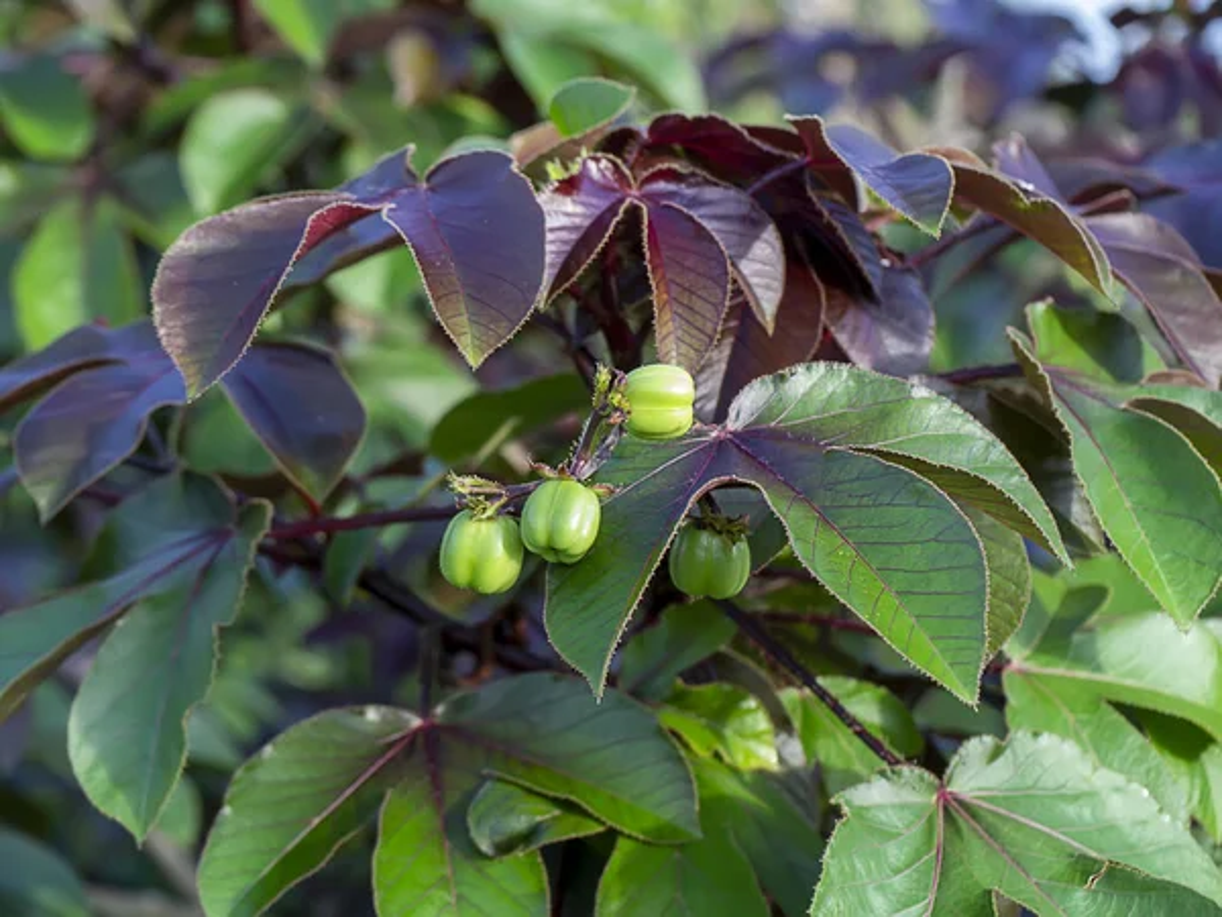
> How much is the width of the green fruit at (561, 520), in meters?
0.012 meters
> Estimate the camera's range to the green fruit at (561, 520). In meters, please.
0.316 meters
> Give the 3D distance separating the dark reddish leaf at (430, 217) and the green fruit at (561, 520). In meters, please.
0.065 meters
